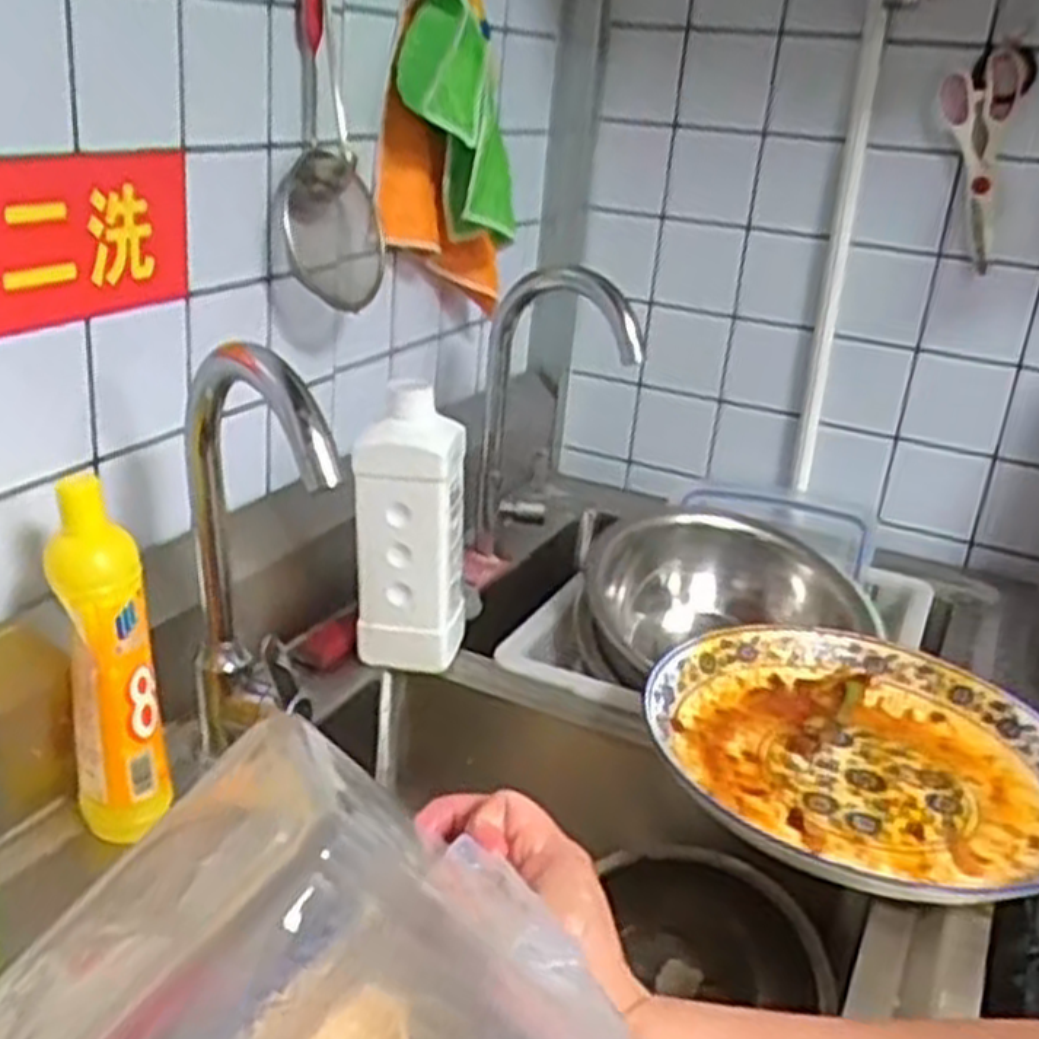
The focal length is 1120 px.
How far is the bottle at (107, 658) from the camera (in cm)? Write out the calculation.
Endpoints: (77, 472), (134, 844)
Actual span ~ 23.1 cm
Span in the image = sqrt((134 - 77)**2 + (844 - 472)**2) = 376 px
Depth = focal length * actual span / span in the image = 1120 * 23.1 / 376 = 68.8 cm
